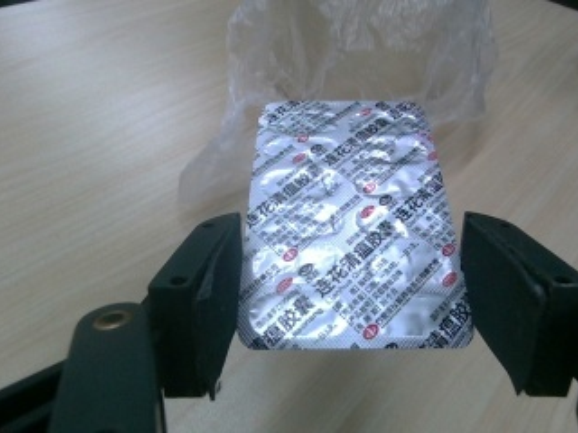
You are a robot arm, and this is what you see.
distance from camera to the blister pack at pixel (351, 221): 106 mm
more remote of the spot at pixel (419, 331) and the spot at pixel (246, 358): the spot at pixel (246, 358)
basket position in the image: not in the image
